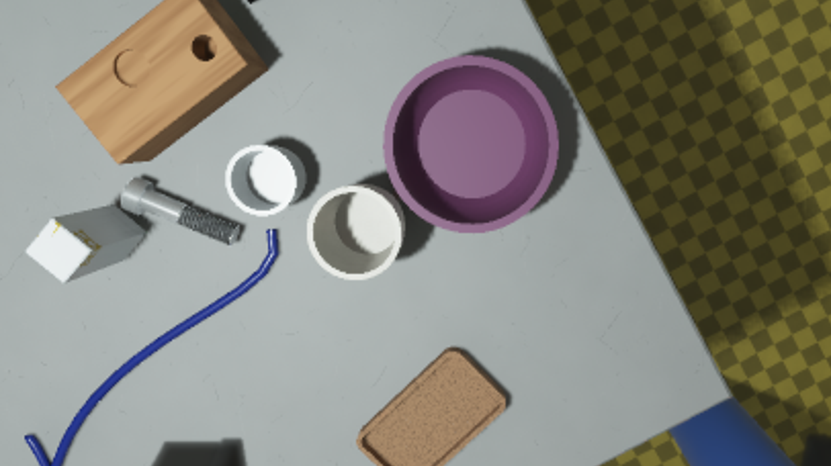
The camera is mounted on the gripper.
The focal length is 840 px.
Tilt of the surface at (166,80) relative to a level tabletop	0 deg
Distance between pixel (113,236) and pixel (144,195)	1in
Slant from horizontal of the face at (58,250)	0 deg
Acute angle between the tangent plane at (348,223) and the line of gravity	89 deg
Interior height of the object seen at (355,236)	2in
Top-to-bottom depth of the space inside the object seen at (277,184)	1in
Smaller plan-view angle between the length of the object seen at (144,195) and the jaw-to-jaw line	24 deg
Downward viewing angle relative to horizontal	81 deg
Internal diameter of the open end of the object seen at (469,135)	3in
